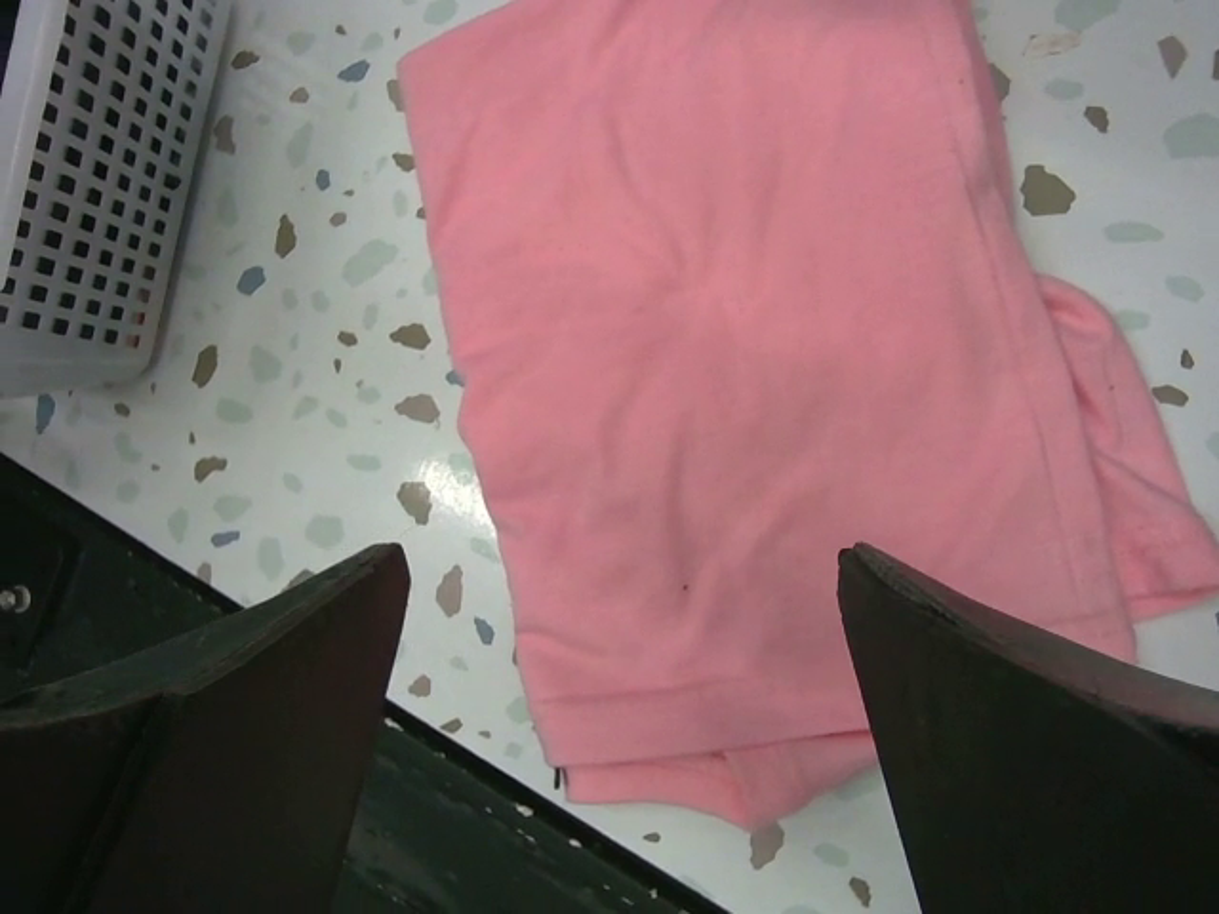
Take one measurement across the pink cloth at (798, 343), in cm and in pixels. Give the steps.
Actual size ≈ 20.2 cm
Edge pixels: (481, 482), (1020, 246)
Apparent size = √((1020 - 481)² + (482 - 246)²) = 588 px
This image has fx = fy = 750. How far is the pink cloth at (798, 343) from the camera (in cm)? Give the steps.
Depth = focal length · actual size / apparent size = 750 · 20.2 / 588 = 25.8 cm
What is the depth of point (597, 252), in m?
0.281
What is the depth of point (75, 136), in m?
0.271
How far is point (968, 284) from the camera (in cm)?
23.7
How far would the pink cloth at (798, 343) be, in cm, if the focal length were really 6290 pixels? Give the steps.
Depth = focal length · actual size / apparent size = 6290 · 20.2 / 588 = 216.1 cm
